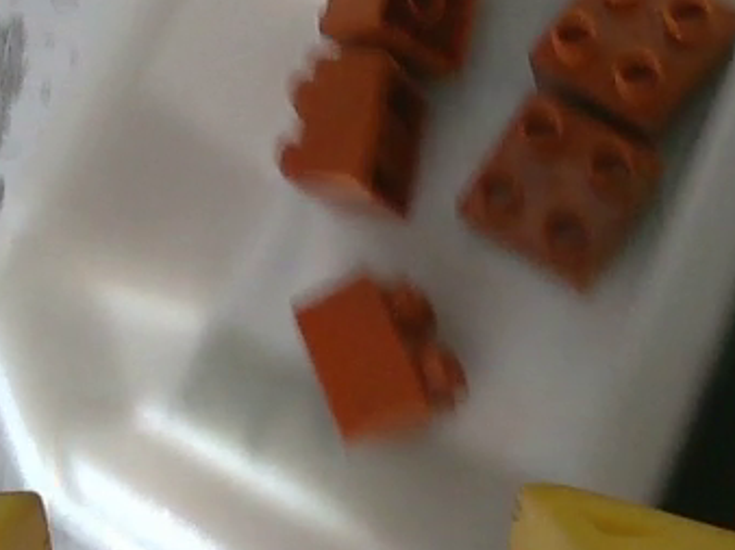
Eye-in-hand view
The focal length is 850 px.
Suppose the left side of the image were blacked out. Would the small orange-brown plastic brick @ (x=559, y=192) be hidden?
no
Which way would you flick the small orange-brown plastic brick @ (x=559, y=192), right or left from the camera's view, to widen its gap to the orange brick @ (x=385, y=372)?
right
